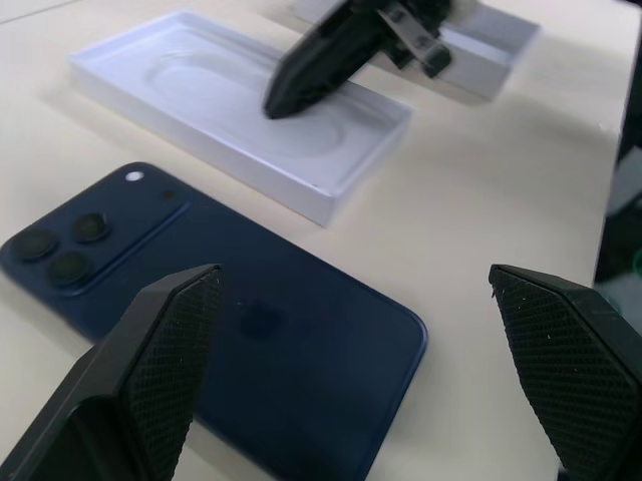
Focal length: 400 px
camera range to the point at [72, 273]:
143 millimetres
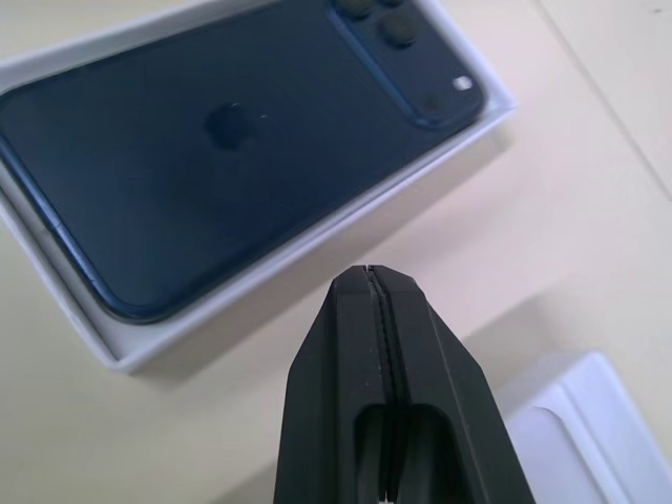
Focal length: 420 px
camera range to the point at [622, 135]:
210 millimetres
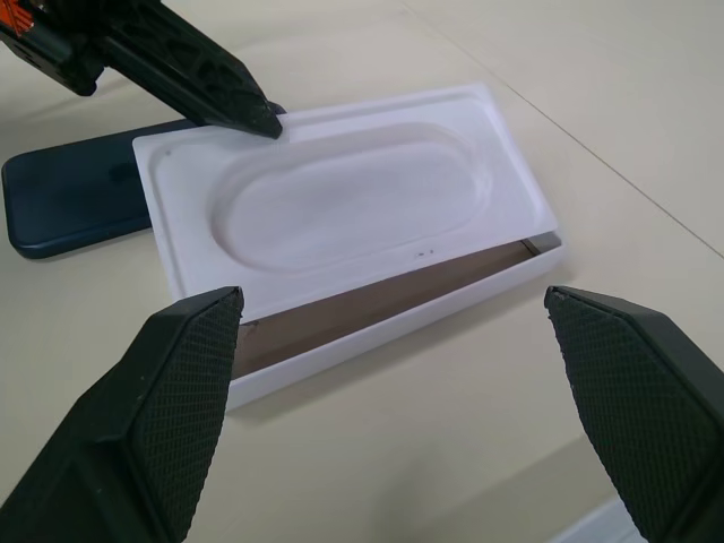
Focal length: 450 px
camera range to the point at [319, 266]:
179 millimetres
